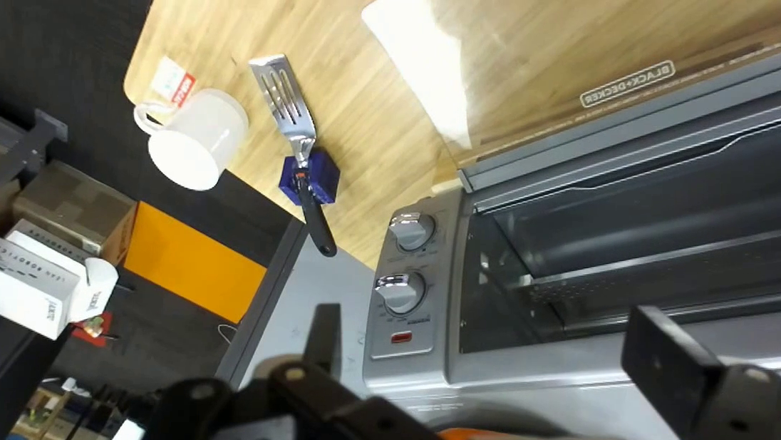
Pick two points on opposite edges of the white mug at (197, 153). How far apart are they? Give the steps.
True size ≈ 9.0 cm
Opposite edges: (186, 100), (205, 189)
Apparent size = sqrt((205 - 186)^2 + (189 - 100)^2) = 91 px
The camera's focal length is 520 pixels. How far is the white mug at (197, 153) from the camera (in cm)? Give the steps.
Depth = focal length * true size / apparent size = 520 * 9.0 / 91 = 51.4 cm
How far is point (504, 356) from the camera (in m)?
0.348
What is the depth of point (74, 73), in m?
1.504
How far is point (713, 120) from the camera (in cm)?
33.7
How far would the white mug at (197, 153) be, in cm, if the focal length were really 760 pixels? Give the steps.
Depth = focal length * true size / apparent size = 760 * 9.0 / 91 = 75.2 cm
